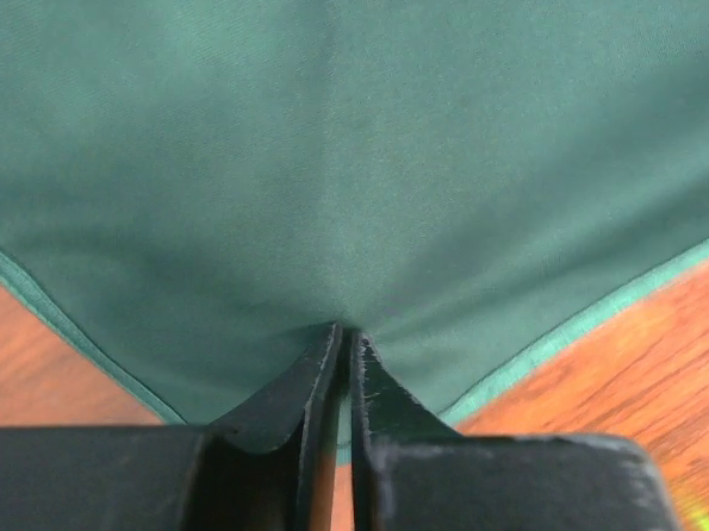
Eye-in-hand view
How far are point x=98, y=286 and point x=568, y=10 from each other? Measure in mm.
about 152 mm
Range to point x=355, y=186? Measure in mm.
about 134 mm
Please tell me the depth of point x=98, y=286 as seen from the camera. Measure in mm.
about 137 mm
What's the z-distance of point x=433, y=162 from the camera? Measure in mm.
about 133 mm
